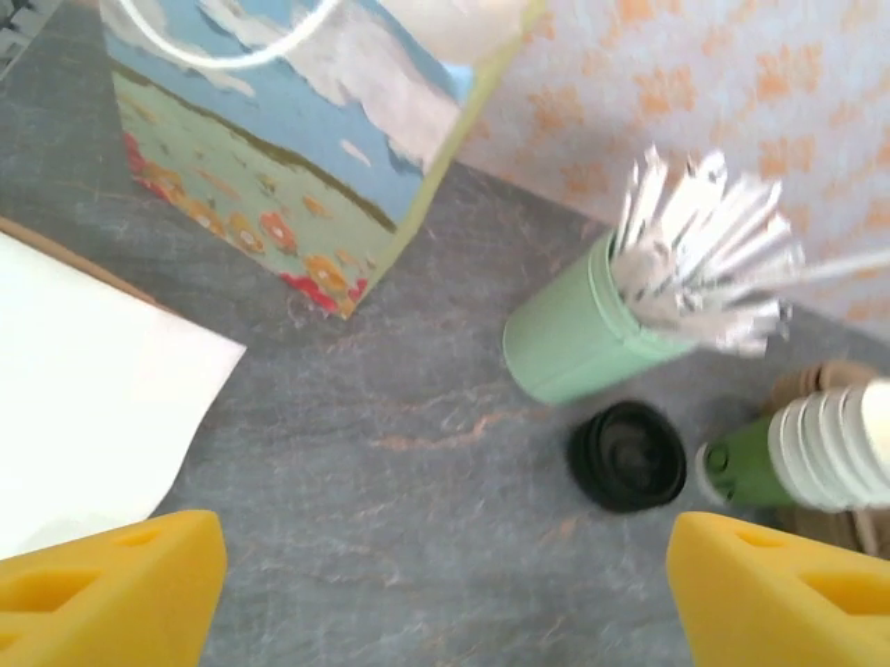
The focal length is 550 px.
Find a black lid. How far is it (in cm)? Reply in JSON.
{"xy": [626, 455], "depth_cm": 46.4}
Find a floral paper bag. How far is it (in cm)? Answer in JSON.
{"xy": [310, 156], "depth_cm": 33.1}
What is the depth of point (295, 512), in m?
0.395
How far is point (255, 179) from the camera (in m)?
0.375
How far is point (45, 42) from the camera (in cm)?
46.3
